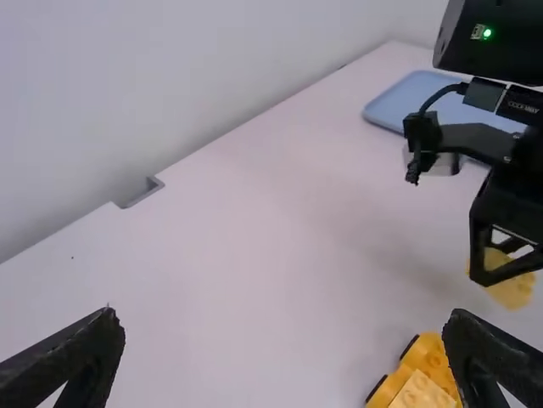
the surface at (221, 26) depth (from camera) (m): 0.484
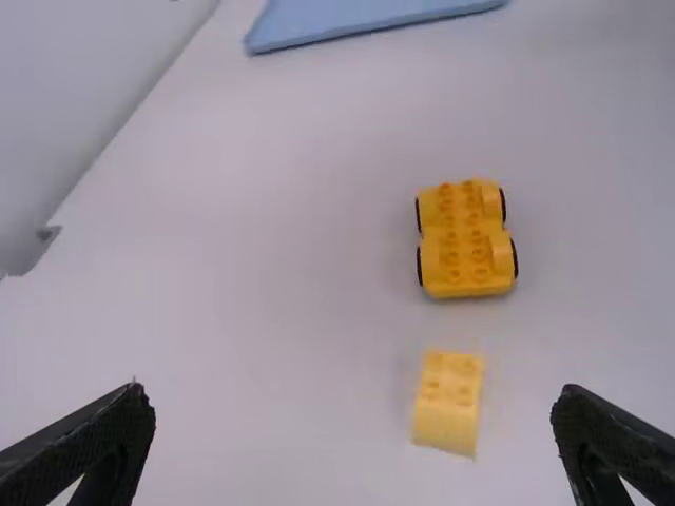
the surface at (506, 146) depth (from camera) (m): 0.345
